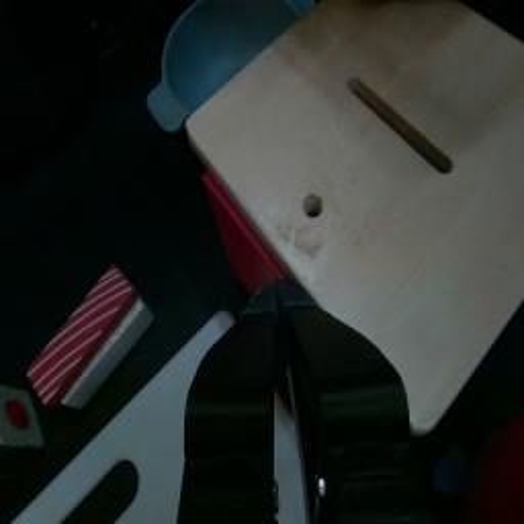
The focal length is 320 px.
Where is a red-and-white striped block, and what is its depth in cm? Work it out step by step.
Position in the image: (91, 326)
Endpoints: (65, 324), (98, 349)
Size in pixels = sqrt((98 - 65)**2 + (349 - 324)**2) = 41 px
Actual size ~ 2.7 cm
Depth = focal length * actual size / size in pixels = 320 * 2.7 / 41 = 21.1 cm
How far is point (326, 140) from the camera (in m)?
0.148
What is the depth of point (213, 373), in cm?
8.1
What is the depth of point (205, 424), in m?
0.071
